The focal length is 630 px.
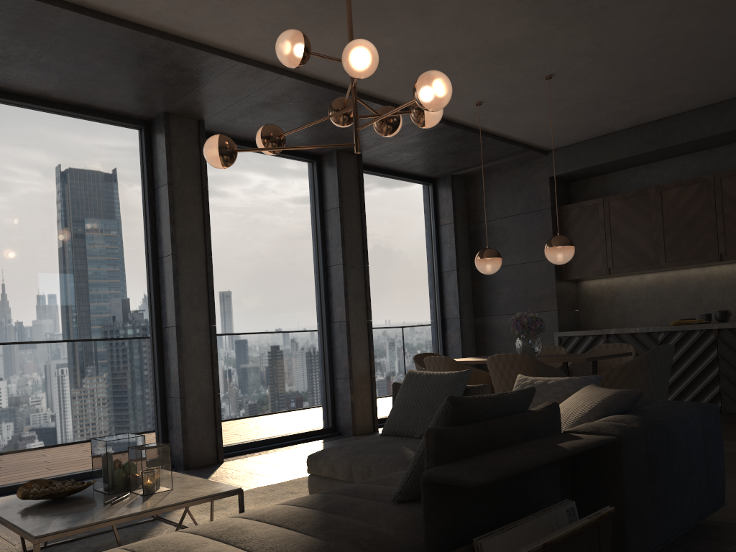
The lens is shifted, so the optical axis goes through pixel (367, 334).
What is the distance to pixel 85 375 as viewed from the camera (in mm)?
5071

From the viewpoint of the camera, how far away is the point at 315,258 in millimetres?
6765

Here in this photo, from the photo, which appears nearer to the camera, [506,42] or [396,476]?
[396,476]

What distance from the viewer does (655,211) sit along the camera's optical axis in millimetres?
6636

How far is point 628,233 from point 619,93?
1.69m

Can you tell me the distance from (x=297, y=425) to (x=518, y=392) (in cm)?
430

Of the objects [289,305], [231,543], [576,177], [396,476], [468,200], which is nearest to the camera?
[231,543]

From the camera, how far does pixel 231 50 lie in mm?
4410

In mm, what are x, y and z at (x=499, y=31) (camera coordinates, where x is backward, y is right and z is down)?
(-4371, 908, -2081)

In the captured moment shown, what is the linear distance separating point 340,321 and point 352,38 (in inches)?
136

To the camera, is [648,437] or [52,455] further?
[52,455]

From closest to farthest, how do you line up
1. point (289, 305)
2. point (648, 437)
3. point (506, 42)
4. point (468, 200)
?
1. point (648, 437)
2. point (506, 42)
3. point (289, 305)
4. point (468, 200)

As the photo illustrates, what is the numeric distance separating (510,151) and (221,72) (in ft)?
11.9

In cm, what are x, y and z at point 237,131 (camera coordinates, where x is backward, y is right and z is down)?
(-593, -122, -189)

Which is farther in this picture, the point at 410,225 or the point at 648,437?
the point at 410,225

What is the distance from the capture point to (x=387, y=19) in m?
4.11

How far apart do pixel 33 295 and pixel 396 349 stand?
4.00 m

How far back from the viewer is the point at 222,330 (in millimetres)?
5948

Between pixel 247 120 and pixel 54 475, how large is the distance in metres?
3.36

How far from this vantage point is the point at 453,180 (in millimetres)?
7995

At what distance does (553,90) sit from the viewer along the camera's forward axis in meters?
5.49

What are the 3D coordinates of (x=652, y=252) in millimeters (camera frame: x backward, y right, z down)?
(-6679, 2999, -858)

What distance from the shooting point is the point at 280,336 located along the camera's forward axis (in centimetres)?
640
